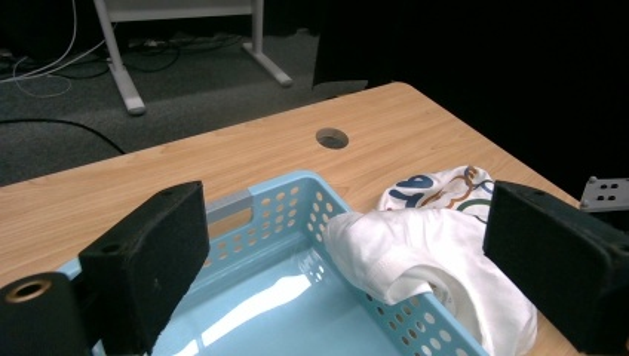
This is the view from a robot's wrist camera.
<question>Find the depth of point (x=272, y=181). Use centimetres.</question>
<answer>28.6 centimetres</answer>
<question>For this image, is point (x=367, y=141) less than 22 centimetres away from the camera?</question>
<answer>nope</answer>
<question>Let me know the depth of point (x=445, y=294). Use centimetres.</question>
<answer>25.1 centimetres</answer>
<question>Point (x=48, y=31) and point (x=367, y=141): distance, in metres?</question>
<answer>1.711 metres</answer>
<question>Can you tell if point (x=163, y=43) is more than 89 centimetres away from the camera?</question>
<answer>yep</answer>
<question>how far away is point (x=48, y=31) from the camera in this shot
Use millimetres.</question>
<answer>1443 millimetres</answer>
